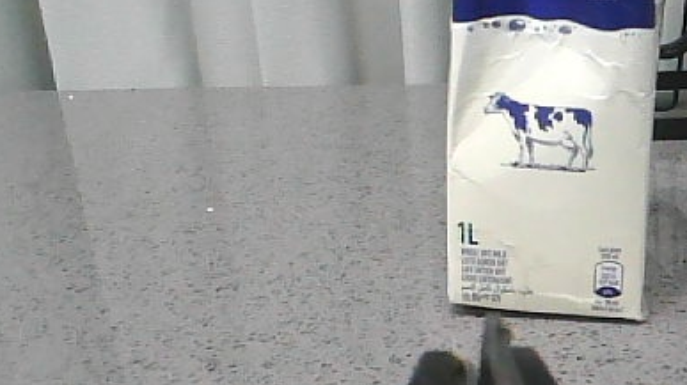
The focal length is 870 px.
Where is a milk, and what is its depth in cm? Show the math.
Location: (552, 71)
Endpoints: (452, 67), (656, 71)
Span in pixels = √((656 − 452)² + (71 − 67)²) = 204 px
True span ≈ 6.9 cm
Depth = focal length × true span ÷ span in pixels = 870 × 6.9 ÷ 204 = 29.4 cm
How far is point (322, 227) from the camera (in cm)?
43.3
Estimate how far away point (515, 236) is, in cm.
32.1
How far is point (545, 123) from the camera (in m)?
0.30
